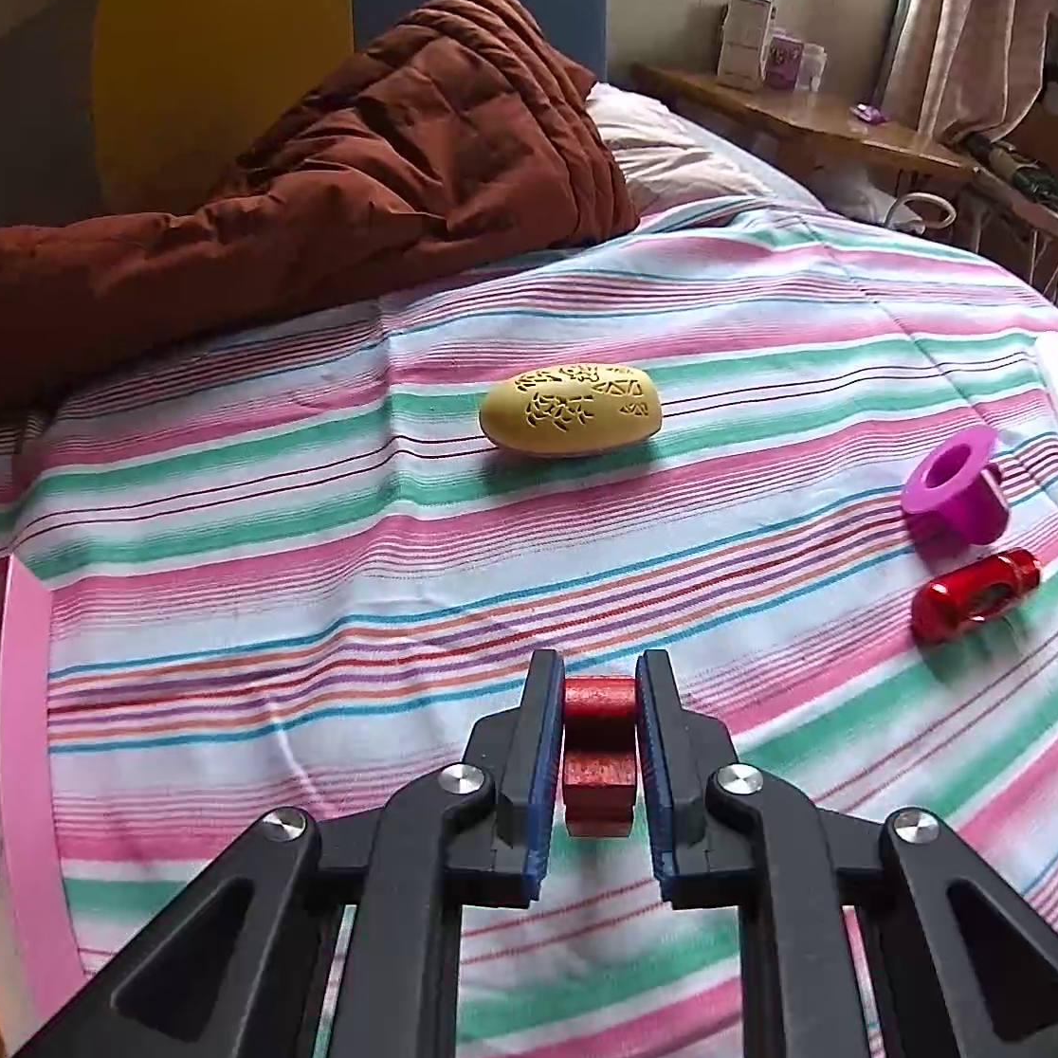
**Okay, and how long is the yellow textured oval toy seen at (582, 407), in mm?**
73

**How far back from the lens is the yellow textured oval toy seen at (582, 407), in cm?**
22.6

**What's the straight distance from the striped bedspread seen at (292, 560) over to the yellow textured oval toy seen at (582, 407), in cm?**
12.5

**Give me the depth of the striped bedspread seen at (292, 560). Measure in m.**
0.191

